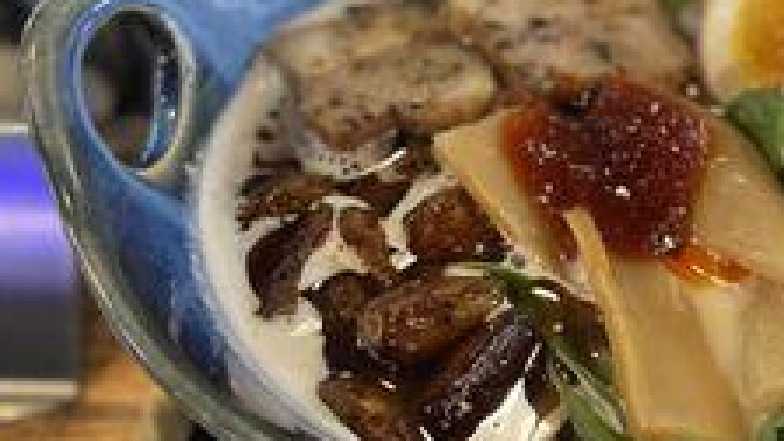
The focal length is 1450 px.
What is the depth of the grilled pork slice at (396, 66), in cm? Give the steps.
Edges: (293, 117), (484, 59)
Physical span ~ 3.6 cm
Apparent span = sqrt((484 - 293)**2 + (117 - 59)**2) = 200 px
Distance = focal length * physical span / apparent span = 1450 * 3.6 / 200 = 26.1 cm
